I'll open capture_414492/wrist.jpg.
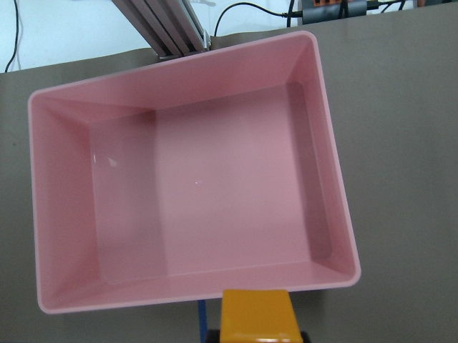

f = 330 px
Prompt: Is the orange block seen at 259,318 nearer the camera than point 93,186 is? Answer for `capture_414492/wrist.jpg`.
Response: yes

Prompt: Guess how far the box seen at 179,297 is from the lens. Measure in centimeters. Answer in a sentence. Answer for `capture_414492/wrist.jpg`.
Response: The camera is 31.8 cm from the box seen at 179,297.

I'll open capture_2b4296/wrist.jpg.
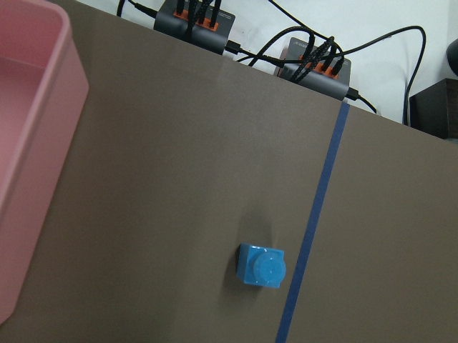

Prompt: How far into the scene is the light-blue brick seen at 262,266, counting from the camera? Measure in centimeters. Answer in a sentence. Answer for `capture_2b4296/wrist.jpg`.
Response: The depth is 26.4 cm.

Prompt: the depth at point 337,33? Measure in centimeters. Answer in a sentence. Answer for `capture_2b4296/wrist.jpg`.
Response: Its depth is about 49.7 cm.

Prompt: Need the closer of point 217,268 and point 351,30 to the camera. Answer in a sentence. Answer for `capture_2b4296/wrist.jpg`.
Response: Point 217,268 sits closer.

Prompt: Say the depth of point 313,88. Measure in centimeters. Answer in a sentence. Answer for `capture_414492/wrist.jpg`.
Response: I'd estimate 35.5 cm.

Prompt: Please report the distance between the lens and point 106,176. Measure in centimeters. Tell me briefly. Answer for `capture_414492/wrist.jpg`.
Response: 45.4 cm from the camera.

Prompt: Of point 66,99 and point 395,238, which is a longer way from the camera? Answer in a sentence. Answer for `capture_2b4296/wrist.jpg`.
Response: It would be point 395,238.

